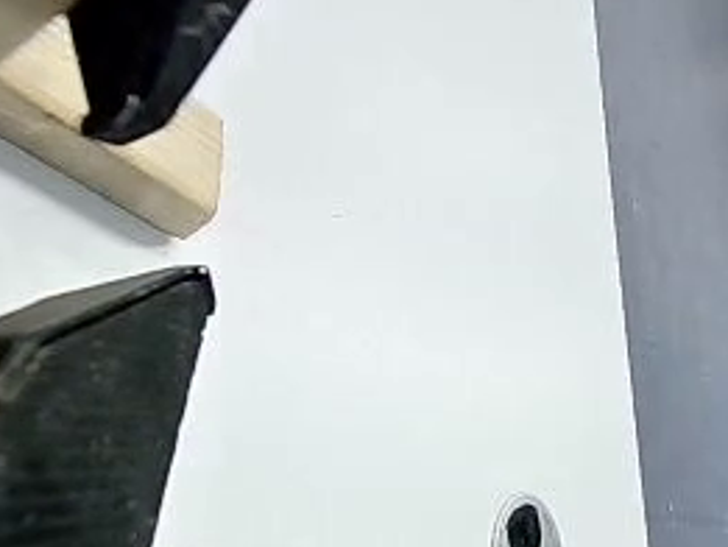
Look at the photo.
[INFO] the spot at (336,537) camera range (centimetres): 26.4
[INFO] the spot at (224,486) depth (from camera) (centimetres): 23.9
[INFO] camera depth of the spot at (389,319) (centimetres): 30.5
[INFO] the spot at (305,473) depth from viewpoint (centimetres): 26.1
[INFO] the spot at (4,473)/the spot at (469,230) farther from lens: spot at (469,230)
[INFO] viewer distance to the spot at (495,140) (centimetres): 39.1
